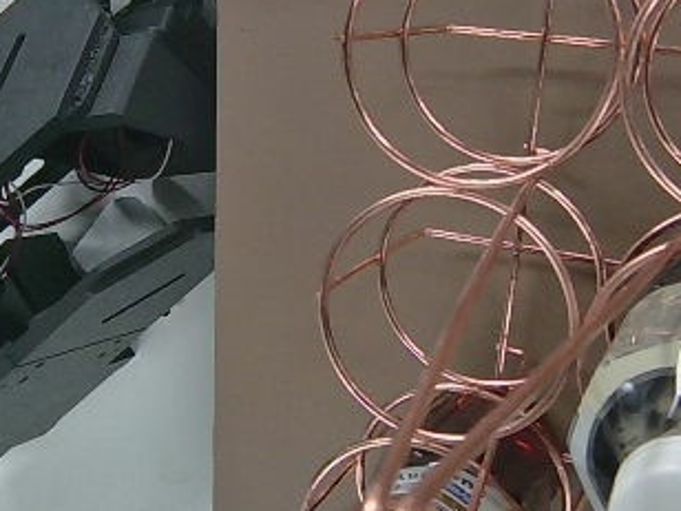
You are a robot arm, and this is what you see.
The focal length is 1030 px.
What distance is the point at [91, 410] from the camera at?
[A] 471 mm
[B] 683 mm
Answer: B
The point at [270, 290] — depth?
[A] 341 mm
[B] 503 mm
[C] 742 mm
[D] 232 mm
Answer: B
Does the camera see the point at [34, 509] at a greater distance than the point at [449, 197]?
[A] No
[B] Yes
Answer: B
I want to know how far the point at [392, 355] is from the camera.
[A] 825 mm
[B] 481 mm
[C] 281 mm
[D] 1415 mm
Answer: B
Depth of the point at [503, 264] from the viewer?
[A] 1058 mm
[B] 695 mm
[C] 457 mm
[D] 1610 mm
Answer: C
